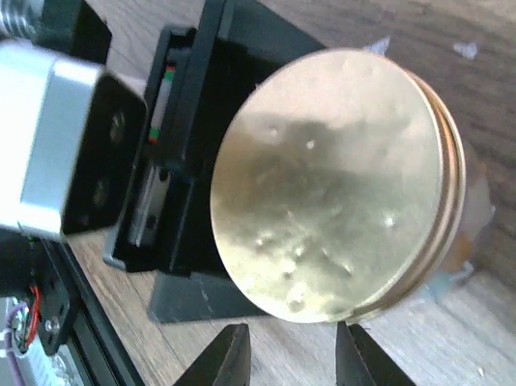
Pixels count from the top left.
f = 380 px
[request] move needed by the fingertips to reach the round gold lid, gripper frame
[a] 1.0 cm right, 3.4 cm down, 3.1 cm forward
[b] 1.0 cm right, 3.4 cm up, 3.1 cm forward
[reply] b
